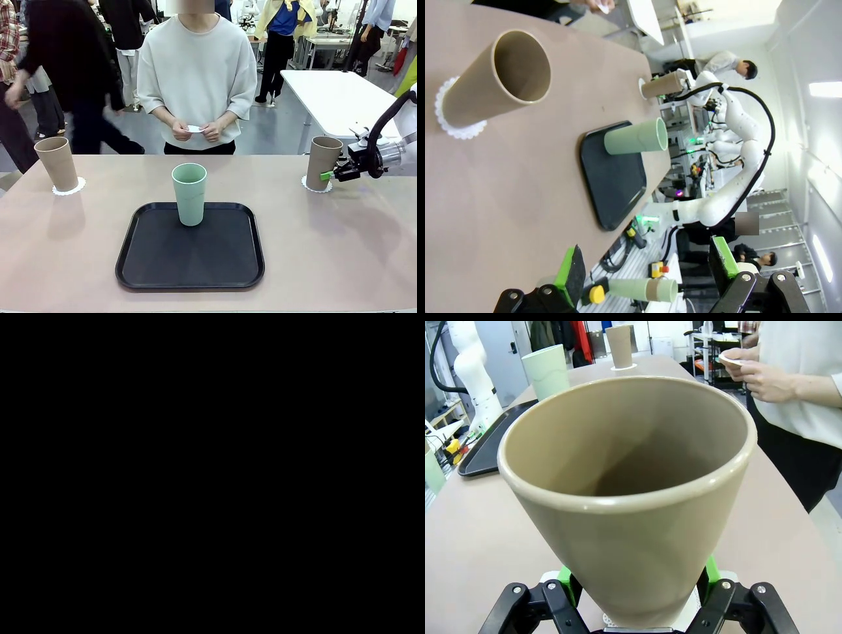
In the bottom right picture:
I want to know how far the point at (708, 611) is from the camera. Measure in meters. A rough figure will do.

The z-distance from the camera to the point at (708, 611) is 0.08 meters.

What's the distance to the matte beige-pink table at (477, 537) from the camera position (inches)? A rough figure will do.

The range from the camera to the matte beige-pink table at (477, 537) is 10 inches.

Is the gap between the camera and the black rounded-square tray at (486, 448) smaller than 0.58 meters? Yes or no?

yes

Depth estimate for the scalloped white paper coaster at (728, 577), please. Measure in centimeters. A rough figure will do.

From where the picture was taken, the scalloped white paper coaster at (728, 577) is about 10 centimeters away.

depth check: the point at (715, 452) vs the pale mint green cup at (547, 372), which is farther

Of the point at (715, 452) and the pale mint green cup at (547, 372), the more distant from the viewpoint is the pale mint green cup at (547, 372).

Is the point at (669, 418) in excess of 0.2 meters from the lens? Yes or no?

no

